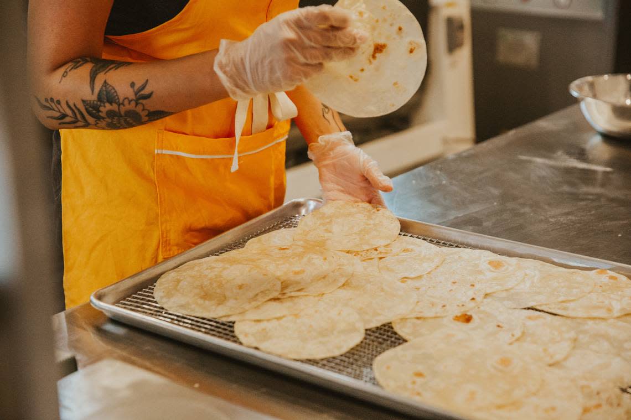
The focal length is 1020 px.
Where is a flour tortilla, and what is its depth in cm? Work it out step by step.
Pixel: (459, 371)
Endpoints: (373, 367), (542, 375)
Size in pixels = √((542 - 373)² + (375 - 367)²) = 169 px
Physical size ≈ 17.2 cm
Distance from the camera = focal length · physical size / size in pixels = 1020 · 17.2 / 169 = 103.8 cm
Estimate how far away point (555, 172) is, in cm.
166.9
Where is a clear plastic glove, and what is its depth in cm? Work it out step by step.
Pixel: (286, 51)
Endpoints: (220, 77), (350, 25)
Size in pixels = √((350 - 220)² + (77 - 25)²) = 140 px
Physical size ≈ 15.8 cm
Distance from the camera = focal length · physical size / size in pixels = 1020 · 15.8 / 140 = 115.1 cm
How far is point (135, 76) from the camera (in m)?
1.202
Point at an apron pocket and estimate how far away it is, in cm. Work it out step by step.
Pixel: (214, 183)
Endpoints: (159, 213), (284, 147)
Size in pixels = √((284 - 159)² + (213 - 147)²) = 141 px
Physical size ≈ 18.9 cm
Distance from the camera = focal length · physical size / size in pixels = 1020 · 18.9 / 141 = 136.7 cm
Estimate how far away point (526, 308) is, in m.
1.166
